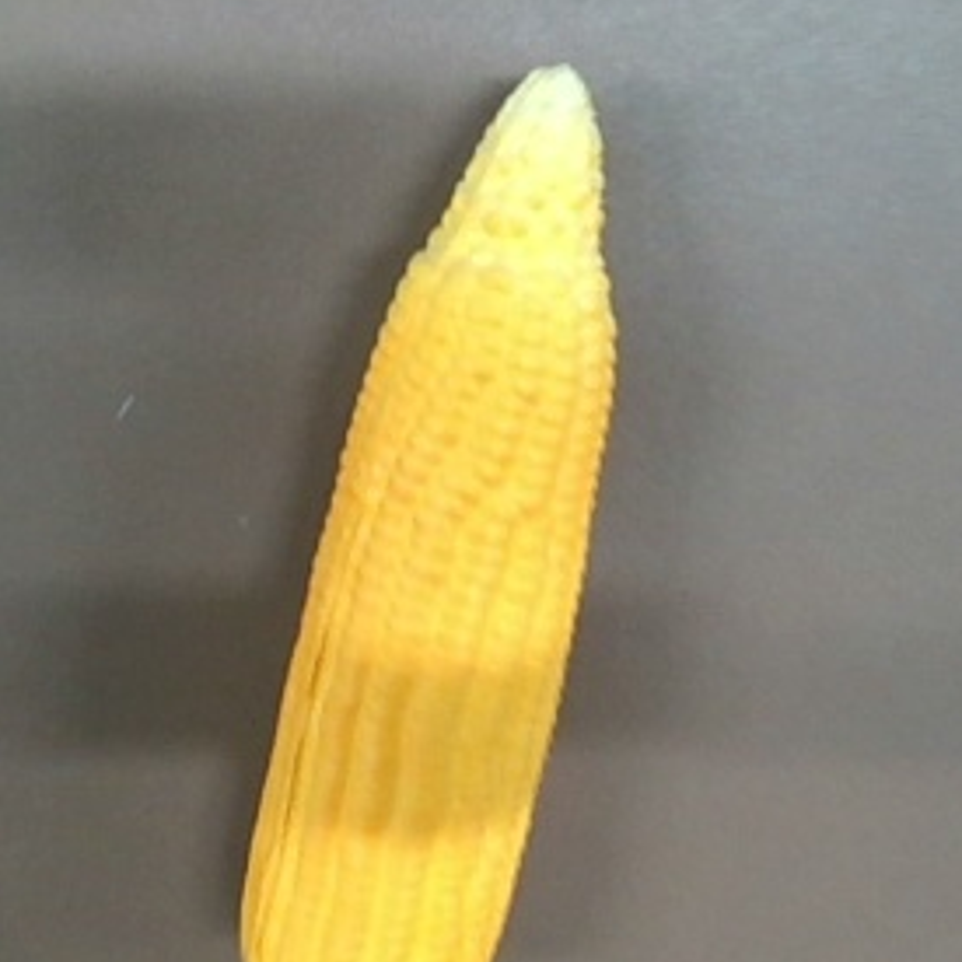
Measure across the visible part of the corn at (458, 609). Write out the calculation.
Real size ~ 4.6 cm
Endpoints: (311, 574), (573, 637)
Size in pixels = sqrt((573 - 311)**2 + (637 - 574)**2) = 269 px
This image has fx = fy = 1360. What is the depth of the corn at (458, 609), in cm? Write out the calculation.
Depth = focal length * real size / size in pixels = 1360 * 4.6 / 269 = 23.3 cm
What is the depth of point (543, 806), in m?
0.29
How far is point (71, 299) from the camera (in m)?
0.26
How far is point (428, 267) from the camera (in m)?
0.22
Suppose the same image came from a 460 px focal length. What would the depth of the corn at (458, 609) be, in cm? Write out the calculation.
Depth = focal length * real size / size in pixels = 460 * 4.6 / 269 = 7.9 cm
